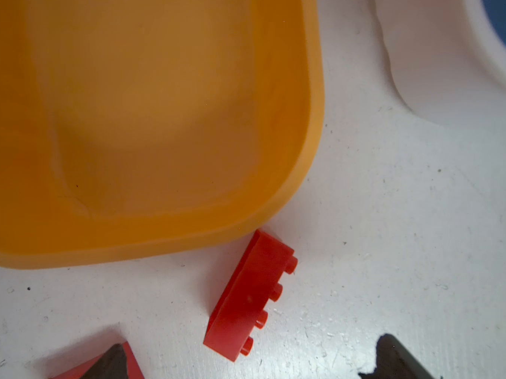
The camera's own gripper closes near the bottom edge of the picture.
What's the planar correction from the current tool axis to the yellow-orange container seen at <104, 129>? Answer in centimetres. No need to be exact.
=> In the tool frame, pointing the fingers straight at the yellow-orange container seen at <104, 129> calls for a shift of 8 cm left and 6 cm up.
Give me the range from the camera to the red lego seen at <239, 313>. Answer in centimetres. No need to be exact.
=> The camera's distance to the red lego seen at <239, 313> comes out to 13 cm.
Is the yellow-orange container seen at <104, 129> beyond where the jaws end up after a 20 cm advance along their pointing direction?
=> No.
